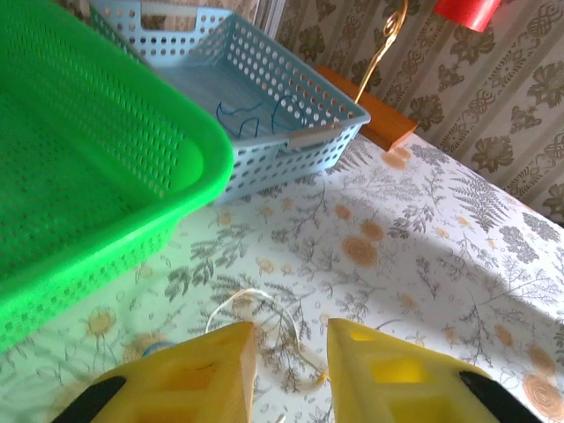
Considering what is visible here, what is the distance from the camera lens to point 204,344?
78mm

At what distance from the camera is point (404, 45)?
0.624m

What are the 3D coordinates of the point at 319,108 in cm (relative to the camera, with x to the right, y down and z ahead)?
(4.4, -13.3, 44.3)

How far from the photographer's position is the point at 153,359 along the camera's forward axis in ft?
0.234

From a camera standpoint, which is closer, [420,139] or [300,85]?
[300,85]

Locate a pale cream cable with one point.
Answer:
(295,333)

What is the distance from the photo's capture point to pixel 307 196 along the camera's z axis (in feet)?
1.282

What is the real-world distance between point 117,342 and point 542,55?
665mm

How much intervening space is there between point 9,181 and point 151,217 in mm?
182

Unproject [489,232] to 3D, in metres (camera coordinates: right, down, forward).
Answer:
(0.277, 0.027, 0.462)

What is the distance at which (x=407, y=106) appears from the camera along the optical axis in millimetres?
665

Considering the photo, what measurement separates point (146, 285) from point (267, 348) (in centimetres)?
10.2

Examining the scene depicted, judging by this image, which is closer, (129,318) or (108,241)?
(108,241)

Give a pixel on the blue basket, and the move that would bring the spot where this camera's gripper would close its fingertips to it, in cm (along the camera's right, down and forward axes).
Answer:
[305,136], offset (1.7, -10.4, 22.4)

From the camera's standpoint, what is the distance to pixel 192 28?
0.483 m

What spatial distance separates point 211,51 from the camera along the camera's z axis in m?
0.523

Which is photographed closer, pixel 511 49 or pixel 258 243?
pixel 258 243

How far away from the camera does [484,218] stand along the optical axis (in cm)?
48.2

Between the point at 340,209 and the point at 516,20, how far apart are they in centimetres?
42.7
